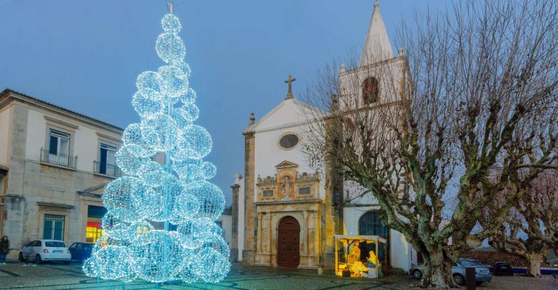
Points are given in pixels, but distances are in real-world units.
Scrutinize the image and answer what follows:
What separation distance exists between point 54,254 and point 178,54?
36.2ft

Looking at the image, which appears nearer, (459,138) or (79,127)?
(459,138)

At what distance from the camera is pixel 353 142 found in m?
14.1

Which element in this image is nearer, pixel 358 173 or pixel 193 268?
pixel 193 268

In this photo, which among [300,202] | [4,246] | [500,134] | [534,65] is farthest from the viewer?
[300,202]

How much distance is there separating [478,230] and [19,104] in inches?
1084

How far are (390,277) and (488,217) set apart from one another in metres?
9.79

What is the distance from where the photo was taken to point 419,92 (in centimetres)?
1270

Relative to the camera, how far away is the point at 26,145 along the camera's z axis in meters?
20.4

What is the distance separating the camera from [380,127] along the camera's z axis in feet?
48.4

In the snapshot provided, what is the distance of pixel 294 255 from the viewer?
21547mm

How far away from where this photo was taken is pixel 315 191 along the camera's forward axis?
21.2 m

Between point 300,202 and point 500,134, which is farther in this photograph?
point 300,202

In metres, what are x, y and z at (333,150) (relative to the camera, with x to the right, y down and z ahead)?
(1.85, 0.20, 14.46)

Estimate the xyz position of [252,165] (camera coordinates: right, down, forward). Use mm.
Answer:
(-1492, 1165, 23797)

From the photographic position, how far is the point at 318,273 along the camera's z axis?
1781 centimetres

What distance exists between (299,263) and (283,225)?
7.10ft

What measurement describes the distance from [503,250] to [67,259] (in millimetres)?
20472

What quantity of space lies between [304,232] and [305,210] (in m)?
1.09

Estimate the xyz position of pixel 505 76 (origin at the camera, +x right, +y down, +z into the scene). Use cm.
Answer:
(557, -170, 1055)

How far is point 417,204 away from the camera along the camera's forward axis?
1241 cm

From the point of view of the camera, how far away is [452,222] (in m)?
12.1

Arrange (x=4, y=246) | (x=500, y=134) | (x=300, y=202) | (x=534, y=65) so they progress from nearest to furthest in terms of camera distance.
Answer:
(x=534, y=65), (x=500, y=134), (x=4, y=246), (x=300, y=202)
